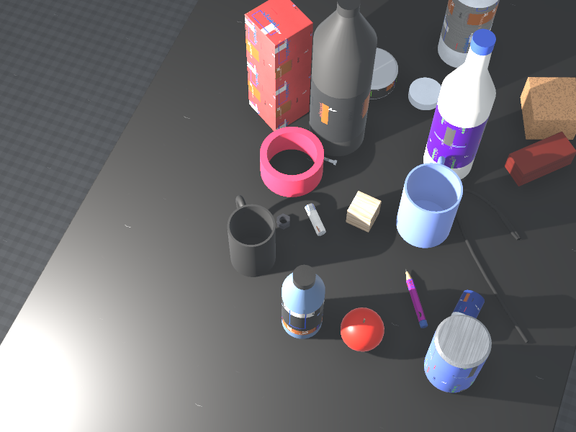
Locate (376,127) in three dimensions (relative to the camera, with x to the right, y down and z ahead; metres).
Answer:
(0.142, -0.141, 1.504)

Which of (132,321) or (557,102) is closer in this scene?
(132,321)

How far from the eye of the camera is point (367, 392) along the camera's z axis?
51.10 inches

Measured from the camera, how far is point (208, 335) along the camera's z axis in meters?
1.335

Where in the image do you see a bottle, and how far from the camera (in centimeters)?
(302,302), 123.4 centimeters

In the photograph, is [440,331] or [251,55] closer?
[440,331]

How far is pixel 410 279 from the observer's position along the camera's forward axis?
136.7 centimetres

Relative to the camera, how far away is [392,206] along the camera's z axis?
143.6 cm

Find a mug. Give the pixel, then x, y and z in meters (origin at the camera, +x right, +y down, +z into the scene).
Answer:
(251, 232), at (-0.054, 0.024, 1.391)

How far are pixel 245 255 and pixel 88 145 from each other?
42.30 inches

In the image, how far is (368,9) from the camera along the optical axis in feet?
5.312

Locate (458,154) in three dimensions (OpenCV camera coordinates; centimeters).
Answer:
(25.1, -9.1, 138.7)

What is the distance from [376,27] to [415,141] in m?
0.235

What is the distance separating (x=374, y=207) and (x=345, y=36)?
0.271 m

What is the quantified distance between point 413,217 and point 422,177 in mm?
71

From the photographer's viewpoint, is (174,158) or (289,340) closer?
(289,340)

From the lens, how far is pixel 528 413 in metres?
1.285

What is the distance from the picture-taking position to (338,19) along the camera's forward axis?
1242 millimetres

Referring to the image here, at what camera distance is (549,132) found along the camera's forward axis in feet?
4.843
